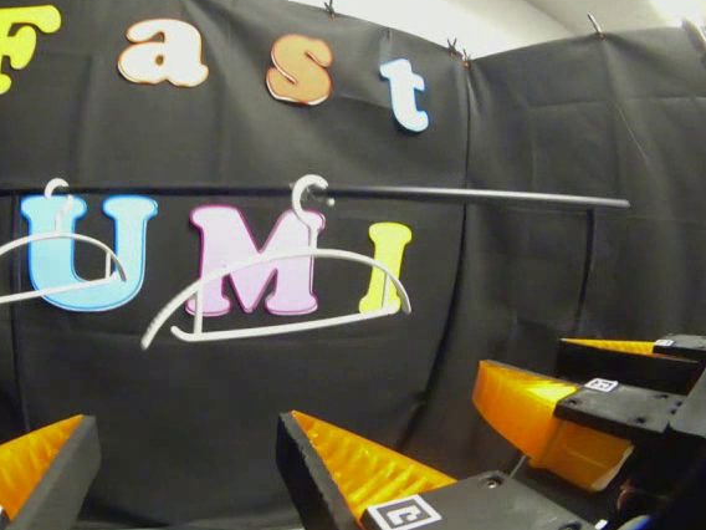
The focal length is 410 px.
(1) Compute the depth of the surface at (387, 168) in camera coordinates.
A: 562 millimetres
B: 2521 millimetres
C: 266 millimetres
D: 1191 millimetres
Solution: D: 1191 millimetres
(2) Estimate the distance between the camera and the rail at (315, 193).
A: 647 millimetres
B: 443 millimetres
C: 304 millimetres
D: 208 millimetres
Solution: B: 443 millimetres
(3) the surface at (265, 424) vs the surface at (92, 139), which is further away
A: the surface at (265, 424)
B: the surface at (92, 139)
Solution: A: the surface at (265, 424)
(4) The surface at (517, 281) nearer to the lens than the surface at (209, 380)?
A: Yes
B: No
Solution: B: No
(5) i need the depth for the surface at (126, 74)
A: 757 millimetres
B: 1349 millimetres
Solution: A: 757 millimetres
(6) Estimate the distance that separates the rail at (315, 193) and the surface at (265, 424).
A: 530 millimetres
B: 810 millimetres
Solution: B: 810 millimetres
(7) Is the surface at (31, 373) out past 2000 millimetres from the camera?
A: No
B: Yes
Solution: A: No
